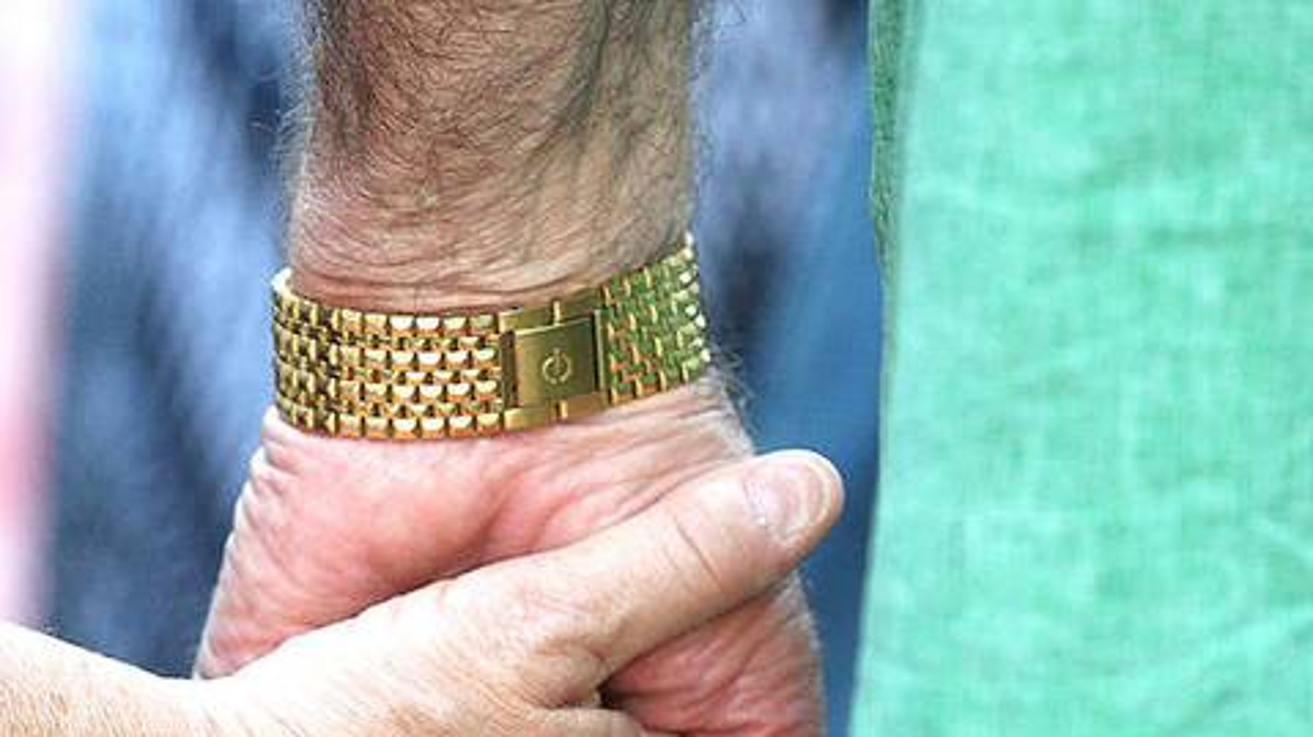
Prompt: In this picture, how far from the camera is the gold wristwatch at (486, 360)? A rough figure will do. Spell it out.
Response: eighty-one centimetres

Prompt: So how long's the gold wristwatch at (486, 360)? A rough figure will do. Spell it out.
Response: seven centimetres

